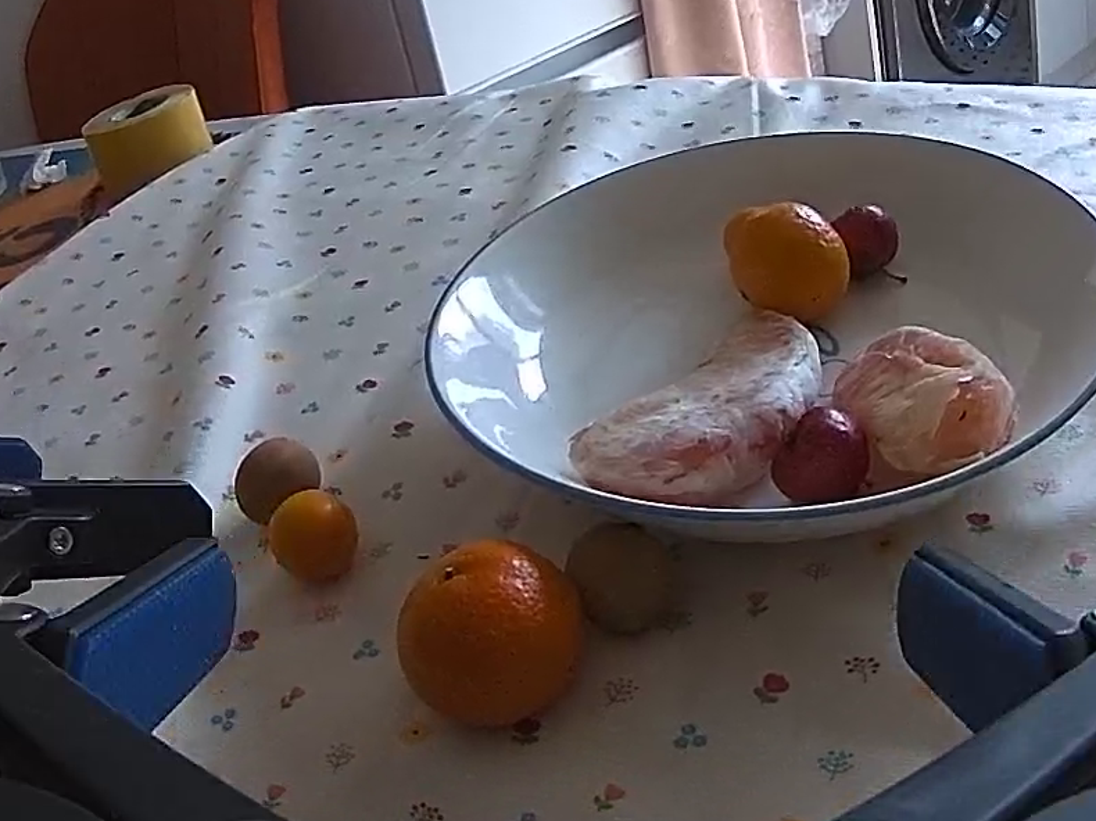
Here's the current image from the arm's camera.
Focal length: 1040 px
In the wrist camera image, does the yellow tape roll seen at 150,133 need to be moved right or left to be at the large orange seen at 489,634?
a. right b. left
a
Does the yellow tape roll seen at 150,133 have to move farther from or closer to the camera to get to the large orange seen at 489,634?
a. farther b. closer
b
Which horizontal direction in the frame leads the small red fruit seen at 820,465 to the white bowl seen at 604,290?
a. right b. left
b
